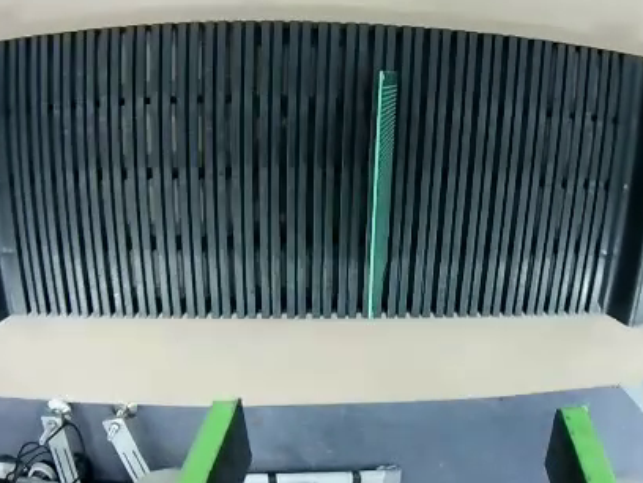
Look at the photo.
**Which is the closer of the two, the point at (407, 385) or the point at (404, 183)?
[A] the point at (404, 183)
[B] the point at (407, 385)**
A

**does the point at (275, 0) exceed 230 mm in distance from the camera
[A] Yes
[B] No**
A

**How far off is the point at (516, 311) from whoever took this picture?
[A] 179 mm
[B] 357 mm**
B

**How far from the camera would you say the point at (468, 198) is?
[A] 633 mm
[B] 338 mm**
B

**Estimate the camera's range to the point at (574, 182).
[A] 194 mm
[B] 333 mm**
B

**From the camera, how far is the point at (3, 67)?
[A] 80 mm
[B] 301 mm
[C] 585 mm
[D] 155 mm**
B

